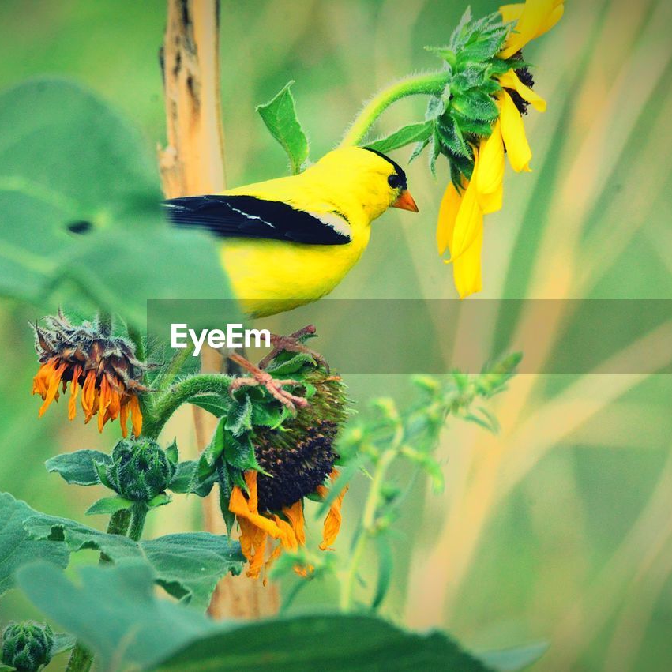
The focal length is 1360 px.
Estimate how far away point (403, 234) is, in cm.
63.4
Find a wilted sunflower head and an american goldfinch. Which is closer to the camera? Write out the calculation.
Wilted sunflower head: pixel (284, 462), depth ≈ 44.0 cm
American goldfinch: pixel (297, 226), depth ≈ 50.0 cm
Compare the depths: 44.0 < 50.0
Closer to the camera: wilted sunflower head
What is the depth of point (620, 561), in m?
0.652
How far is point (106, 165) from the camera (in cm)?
26.3
